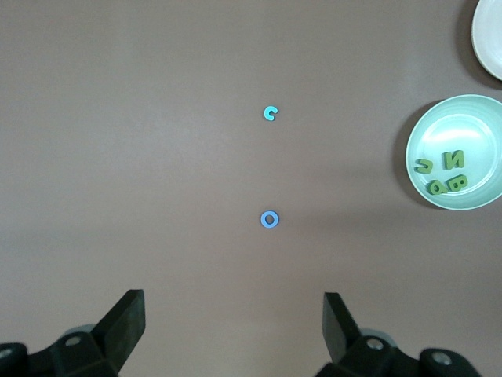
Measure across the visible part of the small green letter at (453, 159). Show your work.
Actual size: about 3.3 cm
Opposite edges: (444, 161), (463, 158)
Size in pixels = sqrt((463 - 444)^2 + (161 - 158)^2) = 19 px
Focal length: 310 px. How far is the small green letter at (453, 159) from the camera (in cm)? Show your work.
Distance from the camera = focal length * actual size / size in pixels = 310 * 3.3 / 19 = 53.8 cm
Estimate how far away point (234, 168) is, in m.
0.572
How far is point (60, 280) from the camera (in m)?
0.625
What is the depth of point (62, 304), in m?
0.632
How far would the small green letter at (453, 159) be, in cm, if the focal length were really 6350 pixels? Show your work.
Distance from the camera = focal length * actual size / size in pixels = 6350 * 3.3 / 19 = 1102.9 cm
